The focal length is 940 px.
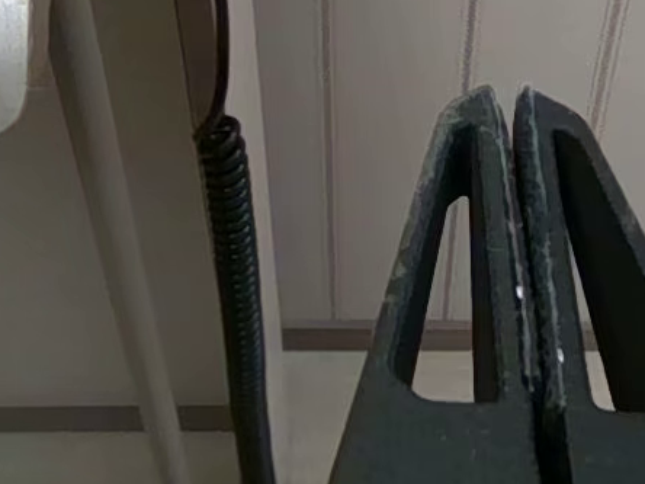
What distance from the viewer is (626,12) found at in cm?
79.9

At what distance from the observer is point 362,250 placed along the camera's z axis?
3.581 feet

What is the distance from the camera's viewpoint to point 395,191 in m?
1.003

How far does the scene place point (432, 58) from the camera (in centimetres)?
86.7

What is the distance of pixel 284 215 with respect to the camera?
3.424 feet

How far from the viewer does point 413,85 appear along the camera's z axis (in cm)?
89.5

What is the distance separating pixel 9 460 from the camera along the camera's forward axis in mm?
1288

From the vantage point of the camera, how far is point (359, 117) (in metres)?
0.930

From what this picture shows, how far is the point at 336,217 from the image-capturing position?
1.049 meters
